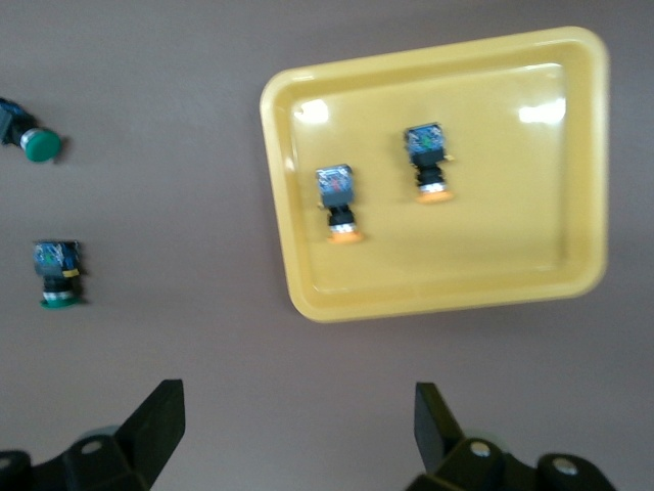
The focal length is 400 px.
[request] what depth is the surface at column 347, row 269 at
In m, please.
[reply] 0.456
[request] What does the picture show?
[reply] A robot gripper's dark fingers point toward a gray surface with a yellow tray holding two small orange-ended objects, while two similar green-ended objects lie to the left.
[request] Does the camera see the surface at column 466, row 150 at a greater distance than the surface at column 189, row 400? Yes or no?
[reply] no
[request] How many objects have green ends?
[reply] There are two objects with green ends.
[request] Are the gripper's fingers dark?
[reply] Yes, they're black.
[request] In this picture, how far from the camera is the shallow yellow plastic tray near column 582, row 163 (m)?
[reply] 0.403
